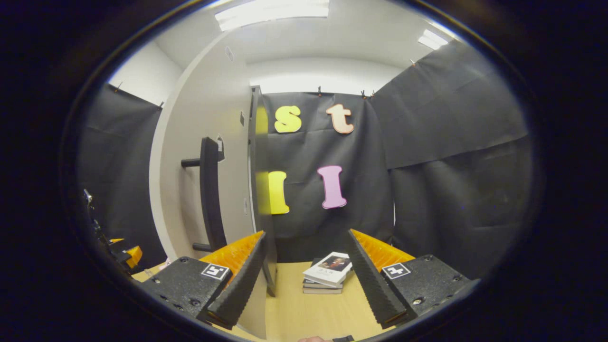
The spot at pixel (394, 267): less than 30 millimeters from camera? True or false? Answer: False
